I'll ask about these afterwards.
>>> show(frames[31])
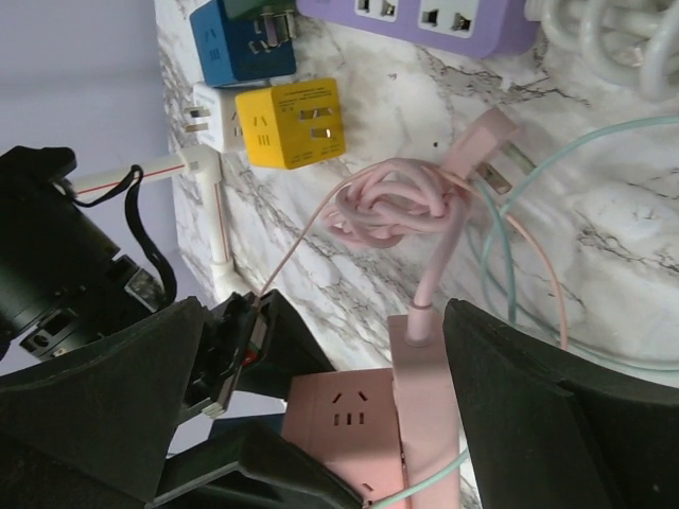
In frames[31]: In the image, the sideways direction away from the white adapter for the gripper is right.
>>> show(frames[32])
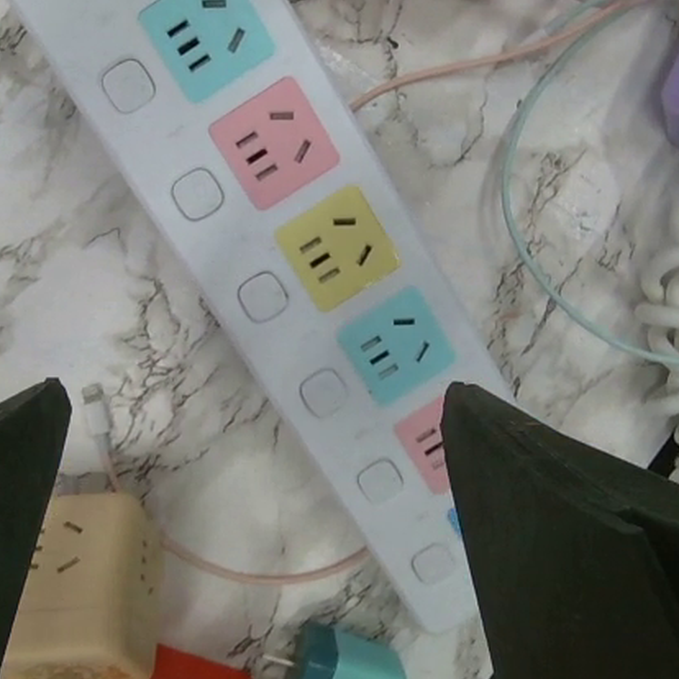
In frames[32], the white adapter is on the left.
